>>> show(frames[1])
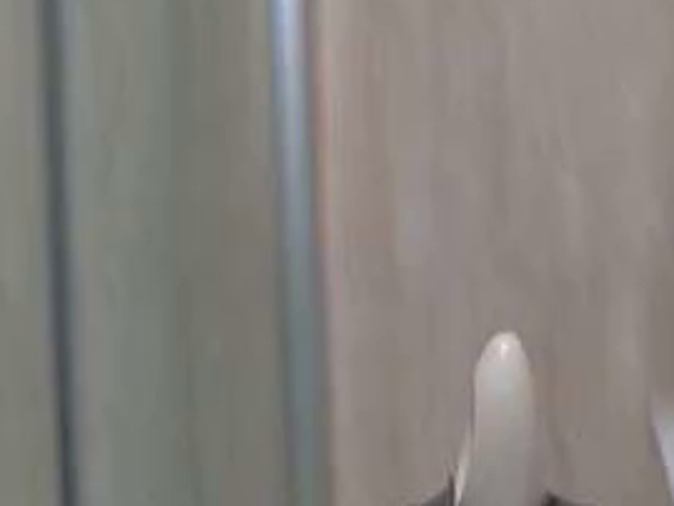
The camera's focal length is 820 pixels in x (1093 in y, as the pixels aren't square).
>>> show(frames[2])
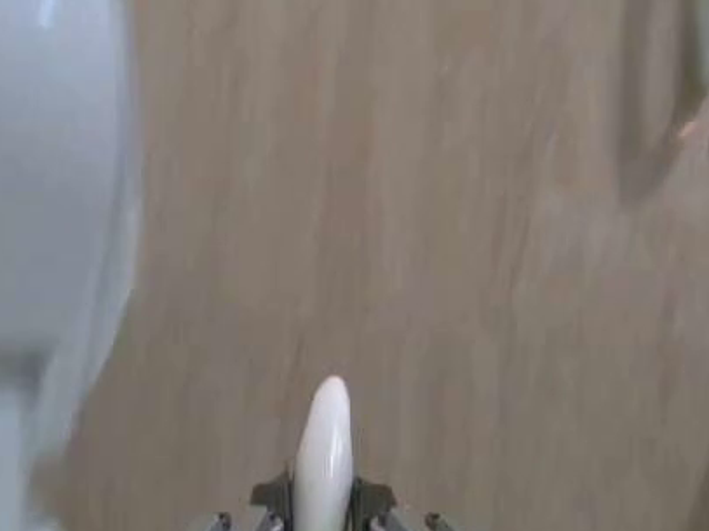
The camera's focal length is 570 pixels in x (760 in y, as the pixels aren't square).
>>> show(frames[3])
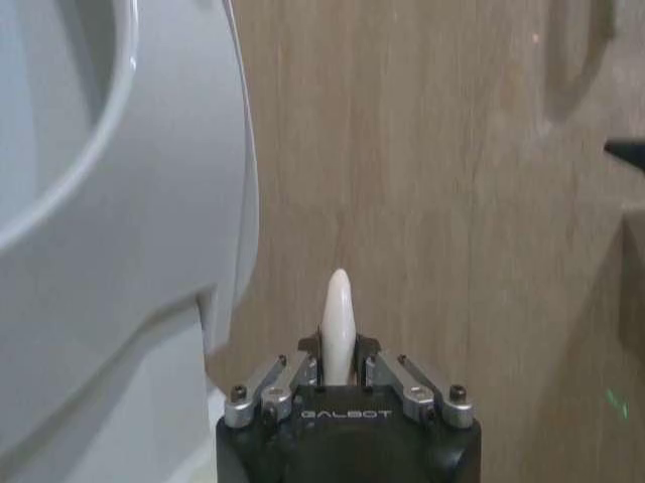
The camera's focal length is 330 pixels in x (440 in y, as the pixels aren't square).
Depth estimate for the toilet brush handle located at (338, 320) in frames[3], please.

7.7 inches

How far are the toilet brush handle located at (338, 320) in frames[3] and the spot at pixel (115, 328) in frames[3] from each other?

4.6 inches

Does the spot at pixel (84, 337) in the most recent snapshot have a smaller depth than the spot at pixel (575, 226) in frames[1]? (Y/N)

Y

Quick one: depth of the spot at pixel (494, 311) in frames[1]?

29.2 inches

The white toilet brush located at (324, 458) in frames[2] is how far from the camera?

7.6 inches

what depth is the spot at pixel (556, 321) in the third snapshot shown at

17.1 inches

